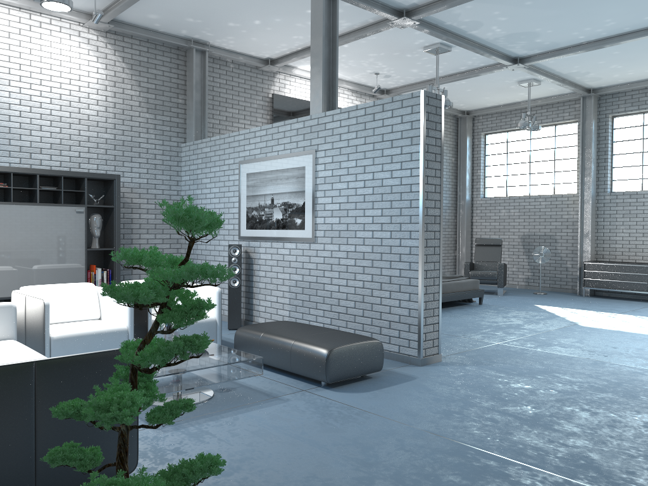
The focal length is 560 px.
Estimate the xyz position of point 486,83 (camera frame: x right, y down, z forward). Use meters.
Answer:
(3.04, -2.98, 10.47)

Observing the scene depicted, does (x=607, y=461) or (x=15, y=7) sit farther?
(x=15, y=7)

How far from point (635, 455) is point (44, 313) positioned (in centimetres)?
421

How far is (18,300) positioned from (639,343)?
6343 millimetres

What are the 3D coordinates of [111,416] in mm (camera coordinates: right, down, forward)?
(-601, 488, 1583)

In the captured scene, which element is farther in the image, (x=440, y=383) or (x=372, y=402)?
(x=440, y=383)

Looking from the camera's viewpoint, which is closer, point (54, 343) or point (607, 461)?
point (607, 461)

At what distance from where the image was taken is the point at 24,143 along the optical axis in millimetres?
6953

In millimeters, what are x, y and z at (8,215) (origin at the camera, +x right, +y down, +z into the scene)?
(-3553, -310, 6321)

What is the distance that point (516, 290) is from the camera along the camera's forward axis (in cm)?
1174

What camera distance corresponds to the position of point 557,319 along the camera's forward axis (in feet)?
25.9

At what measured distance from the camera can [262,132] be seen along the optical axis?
6.87 m

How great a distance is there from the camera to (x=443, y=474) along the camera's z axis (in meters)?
2.83

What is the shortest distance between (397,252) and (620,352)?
2606 mm

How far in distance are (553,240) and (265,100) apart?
21.7 feet

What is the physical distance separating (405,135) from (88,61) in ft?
15.4

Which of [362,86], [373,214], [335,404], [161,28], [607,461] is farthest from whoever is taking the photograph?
[362,86]

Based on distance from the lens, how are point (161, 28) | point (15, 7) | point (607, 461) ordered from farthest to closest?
point (161, 28) > point (15, 7) > point (607, 461)

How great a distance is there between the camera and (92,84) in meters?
7.48

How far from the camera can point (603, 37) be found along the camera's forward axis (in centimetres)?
795

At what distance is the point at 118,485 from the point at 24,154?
658 centimetres

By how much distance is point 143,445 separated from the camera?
318 centimetres

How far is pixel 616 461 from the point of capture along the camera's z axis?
302 centimetres
